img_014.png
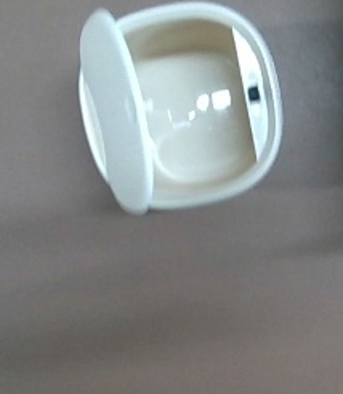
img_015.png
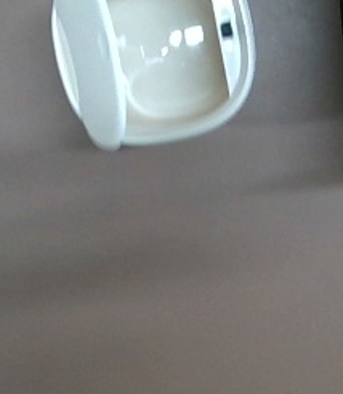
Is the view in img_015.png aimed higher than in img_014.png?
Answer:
No
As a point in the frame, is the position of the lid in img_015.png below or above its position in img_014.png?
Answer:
Above
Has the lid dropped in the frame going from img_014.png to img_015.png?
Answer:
No
